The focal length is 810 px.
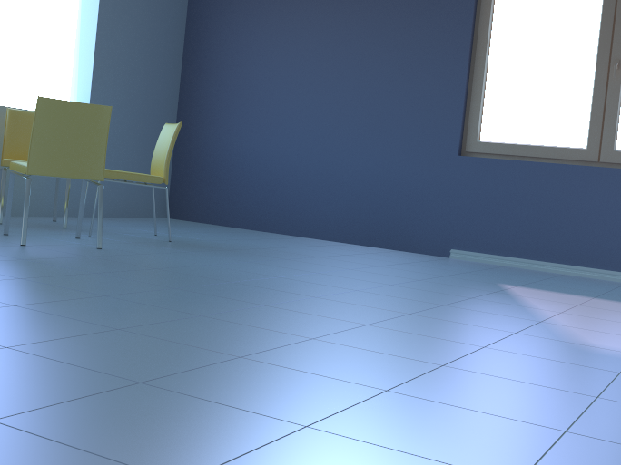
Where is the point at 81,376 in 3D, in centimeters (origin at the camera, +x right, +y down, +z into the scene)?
(-46, 29, 166)

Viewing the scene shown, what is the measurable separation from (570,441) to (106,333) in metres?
1.17

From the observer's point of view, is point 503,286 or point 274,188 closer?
point 503,286

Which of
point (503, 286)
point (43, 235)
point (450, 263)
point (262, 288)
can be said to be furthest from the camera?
point (450, 263)

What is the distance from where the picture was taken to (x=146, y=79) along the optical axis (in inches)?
250

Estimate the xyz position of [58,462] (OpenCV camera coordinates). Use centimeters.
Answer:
(-36, 33, 119)

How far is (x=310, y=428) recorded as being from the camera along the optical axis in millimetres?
1455

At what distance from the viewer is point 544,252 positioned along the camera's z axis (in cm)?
522

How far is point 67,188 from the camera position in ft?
16.1

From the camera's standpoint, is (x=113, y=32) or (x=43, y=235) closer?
(x=43, y=235)

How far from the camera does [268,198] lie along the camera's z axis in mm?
6279

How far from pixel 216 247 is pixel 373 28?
2.18 metres

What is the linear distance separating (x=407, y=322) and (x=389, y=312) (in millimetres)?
184

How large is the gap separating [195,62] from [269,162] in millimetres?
1115

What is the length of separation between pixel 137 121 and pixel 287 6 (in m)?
1.47

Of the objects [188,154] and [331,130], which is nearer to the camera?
[331,130]

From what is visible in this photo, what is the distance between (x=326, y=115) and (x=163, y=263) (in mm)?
2678

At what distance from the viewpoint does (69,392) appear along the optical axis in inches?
60.8

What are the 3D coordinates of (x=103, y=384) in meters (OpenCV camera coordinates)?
(-0.41, 0.30, 1.61)

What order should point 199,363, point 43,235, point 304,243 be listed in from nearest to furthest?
point 199,363, point 43,235, point 304,243

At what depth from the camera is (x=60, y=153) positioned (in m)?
3.87

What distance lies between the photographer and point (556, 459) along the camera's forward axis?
140 centimetres

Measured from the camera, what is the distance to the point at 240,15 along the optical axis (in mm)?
6398
